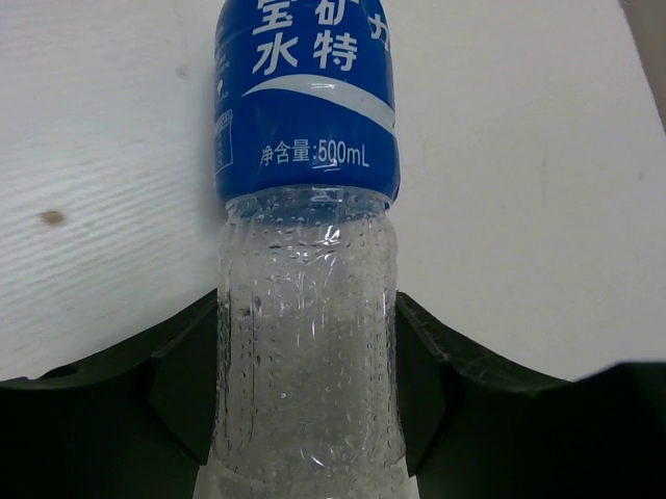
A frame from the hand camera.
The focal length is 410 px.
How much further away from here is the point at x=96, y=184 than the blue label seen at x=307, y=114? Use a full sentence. The point at x=96, y=184 sits deeper in the scene than the blue label seen at x=307, y=114, by 3.2 centimeters.
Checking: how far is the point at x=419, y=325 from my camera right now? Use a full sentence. The range from the camera to the point at x=419, y=325 is 10.6 centimeters.
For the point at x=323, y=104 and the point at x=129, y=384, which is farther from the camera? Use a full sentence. Between the point at x=323, y=104 and the point at x=129, y=384, the one lying at greater depth is the point at x=323, y=104.
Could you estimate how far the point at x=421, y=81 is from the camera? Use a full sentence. Seen from the camera, the point at x=421, y=81 lies at a depth of 20.6 centimeters.
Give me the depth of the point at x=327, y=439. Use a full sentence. From where the picture was taken, the point at x=327, y=439 is about 11.2 centimeters away.
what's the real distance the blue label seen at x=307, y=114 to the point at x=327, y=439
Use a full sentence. A straight line from the blue label seen at x=307, y=114 to the point at x=327, y=439 would be 8.9 centimeters long.
